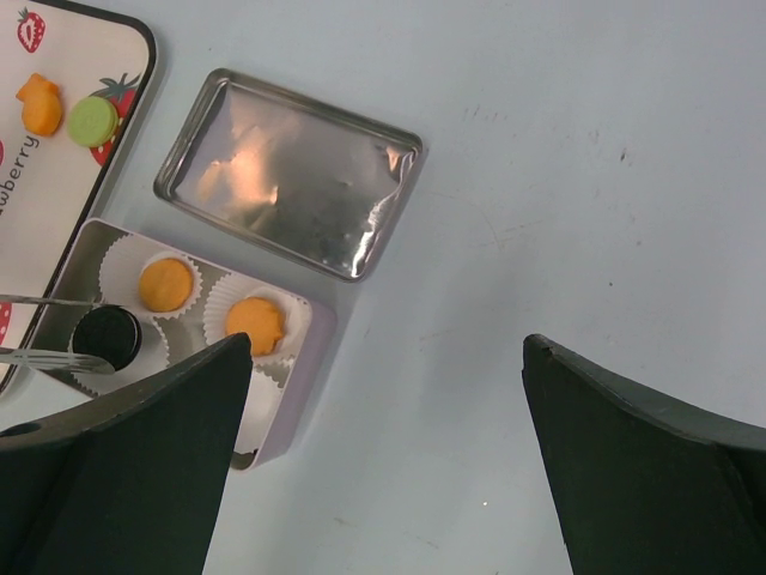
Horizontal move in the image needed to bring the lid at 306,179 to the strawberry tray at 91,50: left.
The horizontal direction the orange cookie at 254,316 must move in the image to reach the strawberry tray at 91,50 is left.
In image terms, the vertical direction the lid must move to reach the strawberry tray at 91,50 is up.
